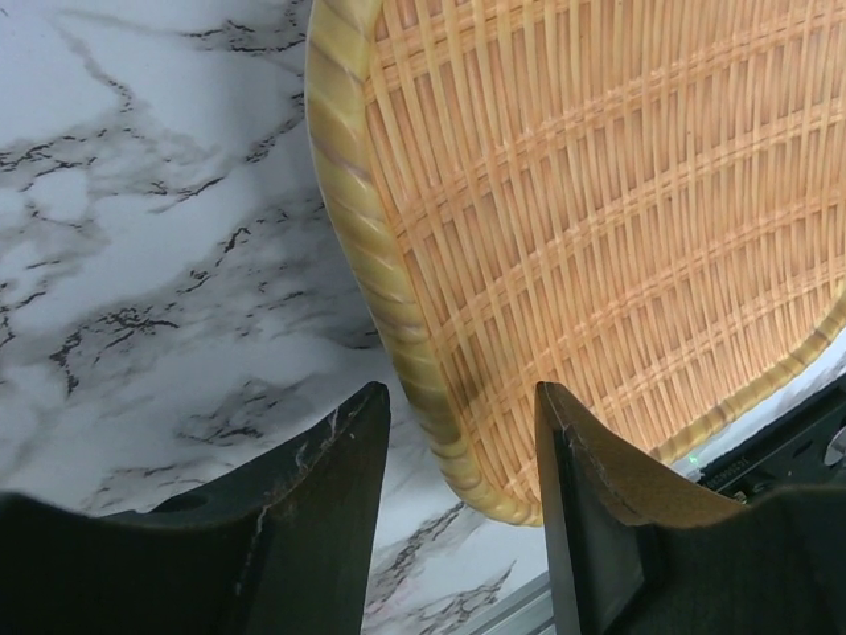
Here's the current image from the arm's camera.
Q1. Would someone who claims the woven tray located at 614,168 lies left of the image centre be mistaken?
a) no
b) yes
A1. b

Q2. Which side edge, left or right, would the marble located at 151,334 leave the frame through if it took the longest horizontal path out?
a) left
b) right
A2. b

